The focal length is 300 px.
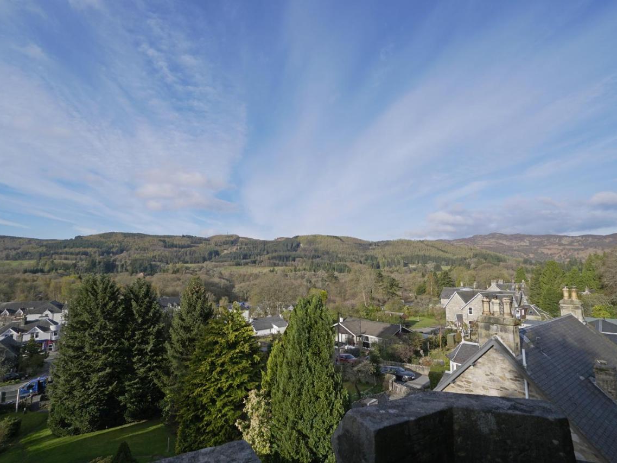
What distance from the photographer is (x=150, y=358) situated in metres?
21.2

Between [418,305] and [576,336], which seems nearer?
[576,336]

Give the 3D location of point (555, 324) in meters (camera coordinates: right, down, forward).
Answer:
(9.42, 3.59, 11.41)

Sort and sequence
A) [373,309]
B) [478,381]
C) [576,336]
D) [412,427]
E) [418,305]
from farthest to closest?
1. [418,305]
2. [373,309]
3. [576,336]
4. [478,381]
5. [412,427]

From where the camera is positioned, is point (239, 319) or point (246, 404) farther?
point (239, 319)

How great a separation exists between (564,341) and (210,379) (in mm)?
14237

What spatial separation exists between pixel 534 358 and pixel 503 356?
4.89 ft

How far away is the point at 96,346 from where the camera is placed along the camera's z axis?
66.3ft

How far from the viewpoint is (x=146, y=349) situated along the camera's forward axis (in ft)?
69.4

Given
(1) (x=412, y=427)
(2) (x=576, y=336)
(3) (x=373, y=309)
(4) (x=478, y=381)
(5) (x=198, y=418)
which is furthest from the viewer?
(3) (x=373, y=309)

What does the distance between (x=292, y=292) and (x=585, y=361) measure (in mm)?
60117

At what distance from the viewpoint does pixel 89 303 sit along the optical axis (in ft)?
68.2

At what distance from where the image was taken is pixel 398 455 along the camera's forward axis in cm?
175

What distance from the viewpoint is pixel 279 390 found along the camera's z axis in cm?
1073

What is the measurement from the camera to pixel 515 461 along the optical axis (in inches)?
72.5

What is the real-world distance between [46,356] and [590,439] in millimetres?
52956

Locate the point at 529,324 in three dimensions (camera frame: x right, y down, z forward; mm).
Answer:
(8297, 3529, 11231)

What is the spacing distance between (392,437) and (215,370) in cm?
1418

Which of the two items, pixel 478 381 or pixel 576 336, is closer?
pixel 478 381

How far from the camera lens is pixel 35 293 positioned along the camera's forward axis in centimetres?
7947

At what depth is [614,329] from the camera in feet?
69.2

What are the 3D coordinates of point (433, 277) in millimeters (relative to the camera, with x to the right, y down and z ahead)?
(32002, 11851, 76558)

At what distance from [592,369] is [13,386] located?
45.4 metres
